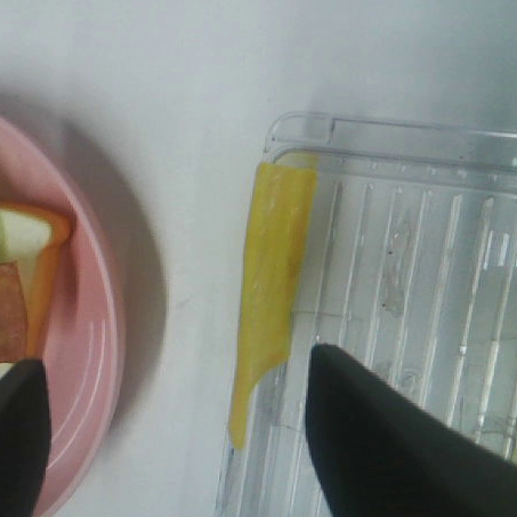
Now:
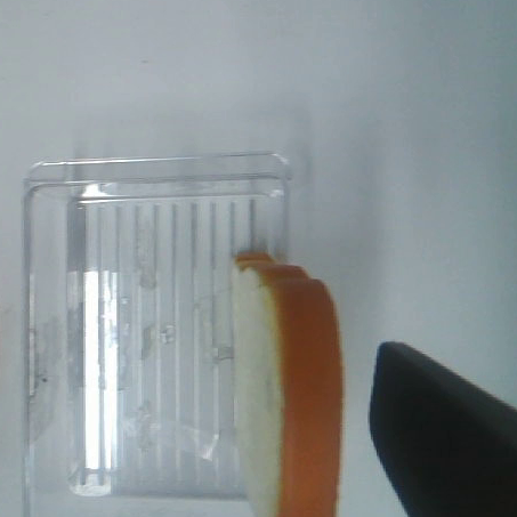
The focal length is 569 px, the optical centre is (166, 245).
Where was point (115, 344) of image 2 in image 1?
hidden
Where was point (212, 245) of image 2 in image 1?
[509, 269]
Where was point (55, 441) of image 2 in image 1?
[220, 484]
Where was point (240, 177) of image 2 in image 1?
out of view
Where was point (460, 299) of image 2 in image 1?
out of view
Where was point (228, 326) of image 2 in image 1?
[507, 389]
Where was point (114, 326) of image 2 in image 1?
hidden
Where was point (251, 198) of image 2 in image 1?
out of view
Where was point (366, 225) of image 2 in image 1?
out of view
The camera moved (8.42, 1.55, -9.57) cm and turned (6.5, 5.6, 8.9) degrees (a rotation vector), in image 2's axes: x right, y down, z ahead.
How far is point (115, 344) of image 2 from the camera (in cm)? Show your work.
Match in image 1: hidden, so can't triangulate
Depth by eye ≈ 33.4 cm
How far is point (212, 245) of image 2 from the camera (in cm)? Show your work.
Match in image 1: (509, 269)
Lens distortion: small
With the camera's turn undone = (509, 269) rotated by (-6.5, -5.6, -8.9) degrees = (444, 284)
Shift in x = 444 - 212 = 232 px
Pixels from centre = 444 - 166 = 278 px
Depth = (focal length × move right - pixels from centre × move ahead) / shift = (569 × 8.42 - 278 × (-9.57)) / 232 = (4790.98 - (-2660.46)) / 232 = 7451.44 / 232 = 32.1 cm
